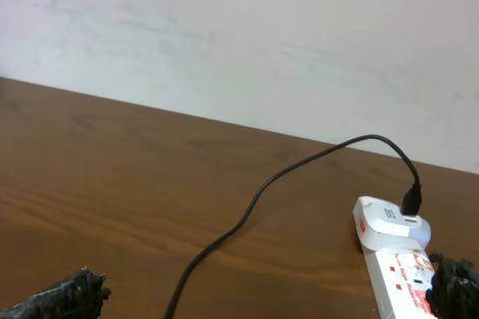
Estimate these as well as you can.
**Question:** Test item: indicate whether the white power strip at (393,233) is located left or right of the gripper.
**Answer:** Right.

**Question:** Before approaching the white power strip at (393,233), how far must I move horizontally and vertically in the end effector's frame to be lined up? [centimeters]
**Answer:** 13 cm to the right, 12 cm down.

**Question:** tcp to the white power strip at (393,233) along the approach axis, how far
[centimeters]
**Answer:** 20 cm.

